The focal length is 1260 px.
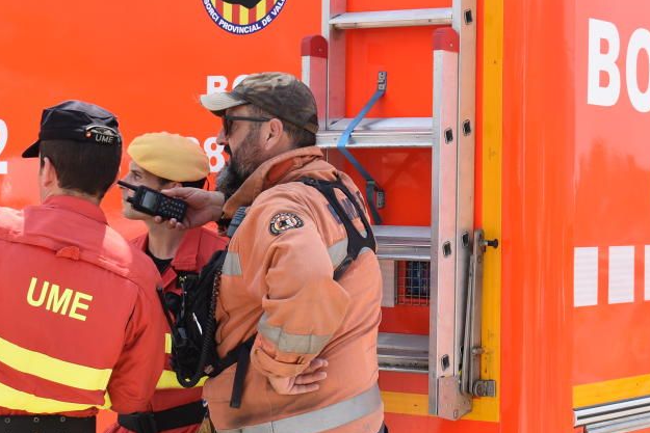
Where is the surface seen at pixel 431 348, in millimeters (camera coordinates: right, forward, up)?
(269, 3195, -334)

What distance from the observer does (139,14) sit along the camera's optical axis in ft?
13.0

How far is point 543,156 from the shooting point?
3.24 metres

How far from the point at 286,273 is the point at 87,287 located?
1.65 ft

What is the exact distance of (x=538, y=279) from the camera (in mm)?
3228

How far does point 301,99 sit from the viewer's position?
3.22 m

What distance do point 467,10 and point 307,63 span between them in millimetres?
470

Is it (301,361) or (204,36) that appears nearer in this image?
(301,361)

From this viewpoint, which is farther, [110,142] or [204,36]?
[204,36]

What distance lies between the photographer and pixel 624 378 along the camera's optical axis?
354 cm

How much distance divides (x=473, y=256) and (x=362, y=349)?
1.30 feet

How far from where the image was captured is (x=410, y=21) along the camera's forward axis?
3403mm

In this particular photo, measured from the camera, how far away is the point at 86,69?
13.3 ft

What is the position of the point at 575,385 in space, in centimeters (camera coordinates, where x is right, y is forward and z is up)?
(66, 333, -45)

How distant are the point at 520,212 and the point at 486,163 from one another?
0.16 meters

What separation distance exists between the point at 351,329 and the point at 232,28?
3.79 ft

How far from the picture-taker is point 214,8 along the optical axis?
12.6 ft

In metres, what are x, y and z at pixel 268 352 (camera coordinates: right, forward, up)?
(-0.13, 2.93, -0.32)

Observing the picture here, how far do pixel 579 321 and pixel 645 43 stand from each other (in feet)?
2.79

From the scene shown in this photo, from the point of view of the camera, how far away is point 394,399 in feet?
11.4
